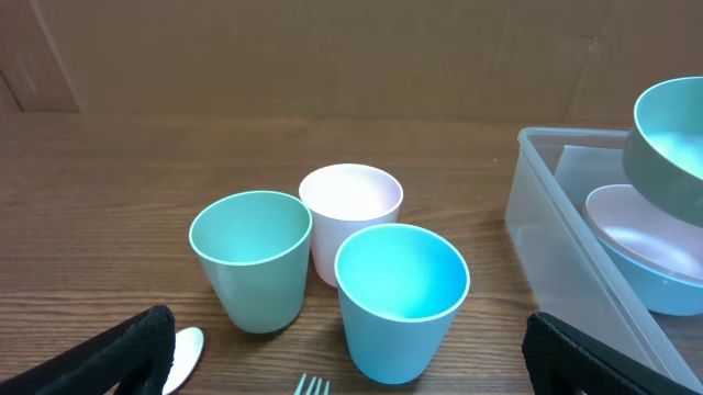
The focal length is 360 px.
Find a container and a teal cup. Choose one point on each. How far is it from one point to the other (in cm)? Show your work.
Container: at (569, 162), depth ≈ 33.5 cm
Teal cup: at (249, 230), depth ≈ 27.4 cm
Difference in the image plane ≈ 29.0 cm
Depth difference = 33.5 - 27.4 = 6.1 cm
Straight-line distance = √(difference in the image plane² + depth difference²) = √(29.0² + 6.1²) = 29.6 cm
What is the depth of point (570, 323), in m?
0.233
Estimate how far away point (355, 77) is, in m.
0.551
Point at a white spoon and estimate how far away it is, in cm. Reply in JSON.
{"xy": [189, 338], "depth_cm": 24.9}
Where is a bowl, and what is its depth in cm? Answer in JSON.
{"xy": [650, 241], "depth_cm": 33.1}
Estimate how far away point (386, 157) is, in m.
0.486
